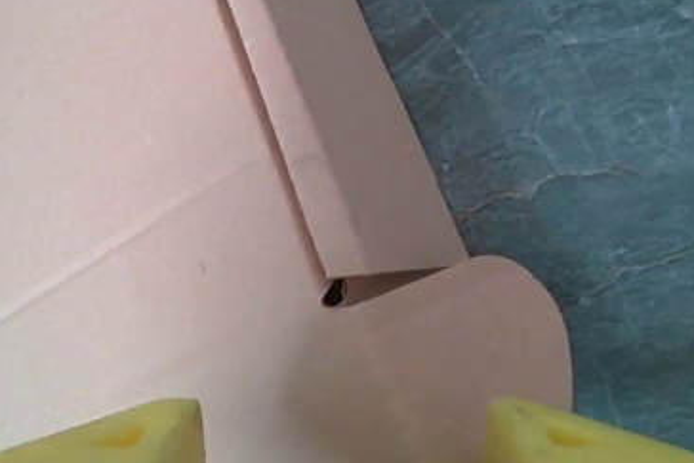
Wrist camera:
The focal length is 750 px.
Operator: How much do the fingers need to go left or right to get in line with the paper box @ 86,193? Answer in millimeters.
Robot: left 44mm
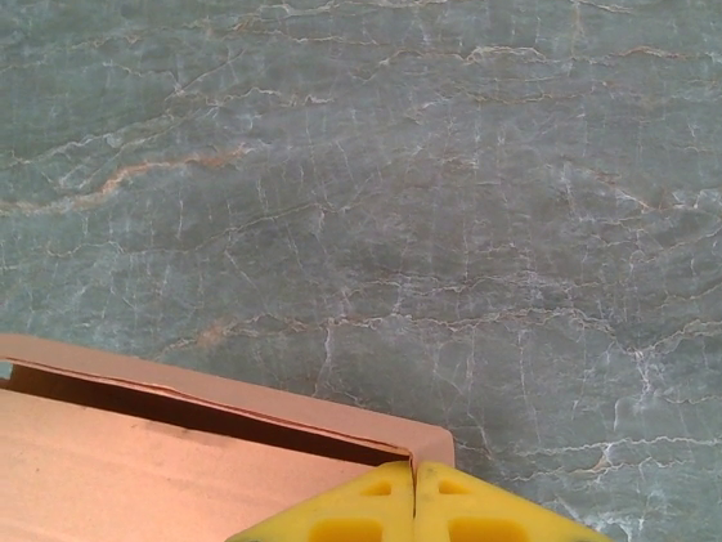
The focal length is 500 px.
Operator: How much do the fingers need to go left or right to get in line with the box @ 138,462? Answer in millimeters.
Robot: left 73mm
